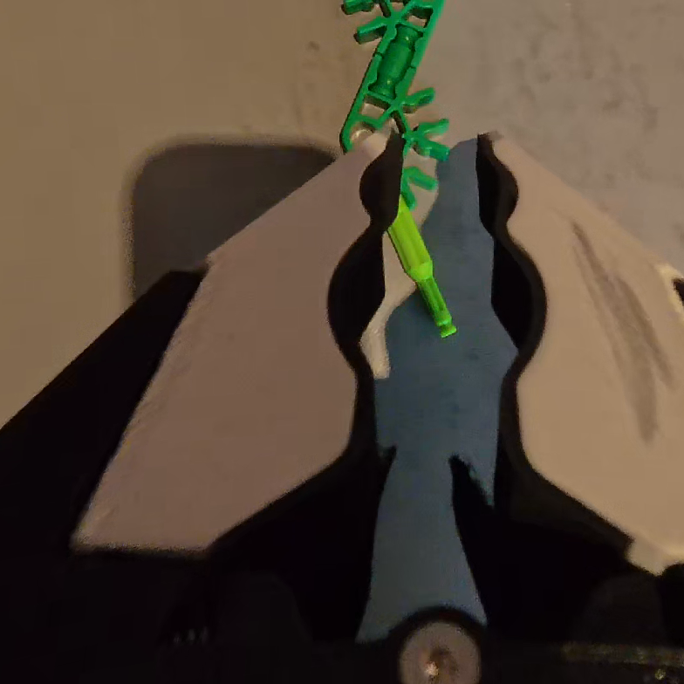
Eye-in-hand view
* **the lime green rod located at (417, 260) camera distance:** 5.9 inches
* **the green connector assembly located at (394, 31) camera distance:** 6.0 inches
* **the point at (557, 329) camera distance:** 3.4 inches
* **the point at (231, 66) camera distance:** 6.2 inches
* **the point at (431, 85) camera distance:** 6.1 inches
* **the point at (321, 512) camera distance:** 2.9 inches
